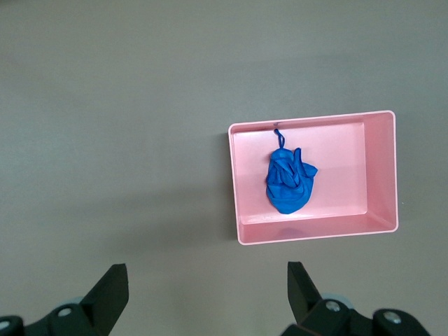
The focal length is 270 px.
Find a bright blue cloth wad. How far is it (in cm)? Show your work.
Pixel: (290, 178)
Endpoints: (285, 214), (296, 148)
Span in the image = √((296 − 285)² + (214 − 148)²) = 67 px
True span ≈ 15.0 cm
Distance from the camera = focal length × true span / span in the image = 270 × 15.0 / 67 = 60.4 cm
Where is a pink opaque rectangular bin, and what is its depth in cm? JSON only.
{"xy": [351, 147], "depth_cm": 61.3}
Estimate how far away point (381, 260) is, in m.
0.64
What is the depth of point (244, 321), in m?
0.66
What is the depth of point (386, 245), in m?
0.64
